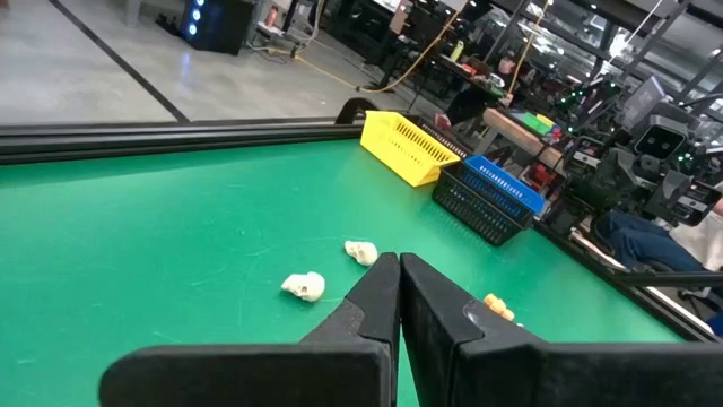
[INFO] camera range to the loose skulls seen at (303, 288) (m): 0.312
[INFO] pixel (626, 326) vs pixel (301, 292) nearer: pixel (301, 292)
[INFO] depth reading for pixel (208, 131) (m): 0.413
[INFO] depth of pixel (468, 127) (m): 5.083
[INFO] further back: pixel (584, 275) or pixel (357, 216): pixel (584, 275)
[INFO] pixel (472, 278) camera range (m): 0.471
